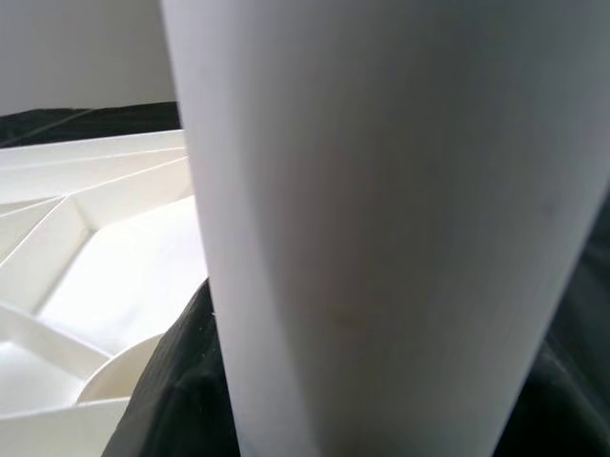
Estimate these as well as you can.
In this image, the depth of pixel (252, 199) is roughly 0.050m.
A string stretched from the leg @ (381, 218) to pixel (27, 358) would measure 0.355m.
Depth comparison of pixel (245, 432) and pixel (29, 346): the farther is pixel (29, 346).
The camera is separated from the leg @ (381, 218) by 0.047m.
The segment joining pixel (538, 219) and pixel (29, 346) has a length of 0.363m.
The scene depth at pixel (554, 44) is 0.040m.
Measured from the camera, pixel (27, 358) is 0.297m away.
From the lens, pixel (538, 219) is about 0.049m away.
